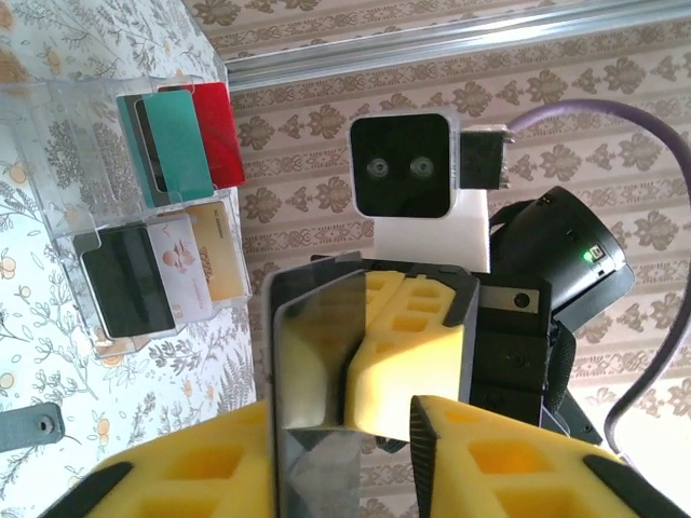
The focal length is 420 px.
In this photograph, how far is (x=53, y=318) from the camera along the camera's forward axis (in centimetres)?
28.4

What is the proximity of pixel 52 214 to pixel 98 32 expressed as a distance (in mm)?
190

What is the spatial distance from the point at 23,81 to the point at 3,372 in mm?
193

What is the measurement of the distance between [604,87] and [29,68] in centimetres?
83.5

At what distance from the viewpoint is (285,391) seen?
6.6 cm

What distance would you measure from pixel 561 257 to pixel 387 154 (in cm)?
11.8

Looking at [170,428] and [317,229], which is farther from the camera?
[317,229]

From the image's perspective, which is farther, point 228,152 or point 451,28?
point 451,28

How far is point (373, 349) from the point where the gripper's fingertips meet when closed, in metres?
0.018

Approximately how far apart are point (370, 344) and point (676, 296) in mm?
809

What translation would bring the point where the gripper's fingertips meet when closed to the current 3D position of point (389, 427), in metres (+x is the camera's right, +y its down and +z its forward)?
(0.008, 0.007, 0.009)

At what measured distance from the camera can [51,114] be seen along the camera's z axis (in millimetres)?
300

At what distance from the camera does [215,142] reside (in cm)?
35.5

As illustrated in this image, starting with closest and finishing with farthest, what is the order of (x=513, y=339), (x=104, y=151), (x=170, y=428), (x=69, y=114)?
1. (x=513, y=339)
2. (x=69, y=114)
3. (x=104, y=151)
4. (x=170, y=428)

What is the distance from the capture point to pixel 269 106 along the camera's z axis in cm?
79.9

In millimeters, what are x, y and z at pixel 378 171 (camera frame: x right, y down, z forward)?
(12, -36, 169)

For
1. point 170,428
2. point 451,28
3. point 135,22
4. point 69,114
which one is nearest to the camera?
point 69,114

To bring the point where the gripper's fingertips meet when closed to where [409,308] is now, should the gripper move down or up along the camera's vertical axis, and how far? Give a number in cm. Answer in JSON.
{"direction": "up", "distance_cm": 1.9}

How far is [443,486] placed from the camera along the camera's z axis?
0.209ft

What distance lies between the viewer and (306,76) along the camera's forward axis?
791 millimetres

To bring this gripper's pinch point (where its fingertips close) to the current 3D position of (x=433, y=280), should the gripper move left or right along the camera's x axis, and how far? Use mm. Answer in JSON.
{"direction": "right", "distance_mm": 28}

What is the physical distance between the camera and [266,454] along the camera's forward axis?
0.065 metres

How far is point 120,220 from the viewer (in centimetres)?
31.7

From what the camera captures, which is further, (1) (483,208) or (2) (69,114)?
(2) (69,114)

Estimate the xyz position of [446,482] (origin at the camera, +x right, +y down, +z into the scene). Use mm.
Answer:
(14, 33, 62)

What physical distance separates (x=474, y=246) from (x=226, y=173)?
25.3 cm

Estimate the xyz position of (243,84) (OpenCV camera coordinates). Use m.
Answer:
(-0.200, -0.330, 0.790)
